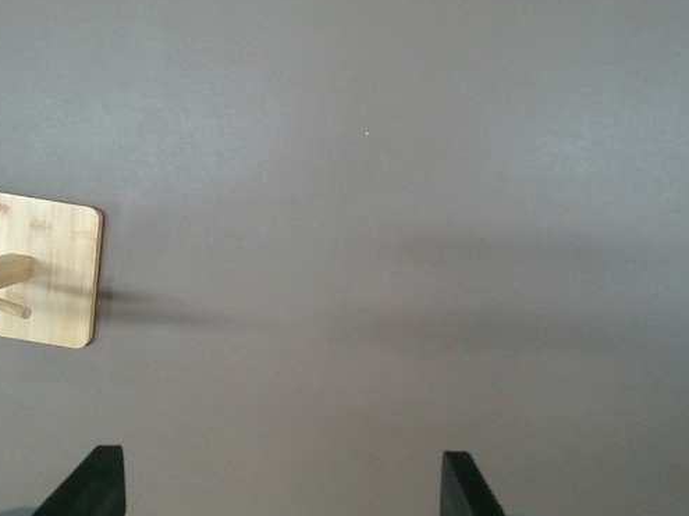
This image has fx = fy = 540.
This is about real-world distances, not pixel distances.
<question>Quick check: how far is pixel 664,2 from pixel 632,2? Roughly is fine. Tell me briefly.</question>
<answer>About 0.03 metres.</answer>
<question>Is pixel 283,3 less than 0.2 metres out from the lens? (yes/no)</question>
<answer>no</answer>
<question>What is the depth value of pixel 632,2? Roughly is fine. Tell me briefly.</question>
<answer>It's about 0.58 metres away.</answer>
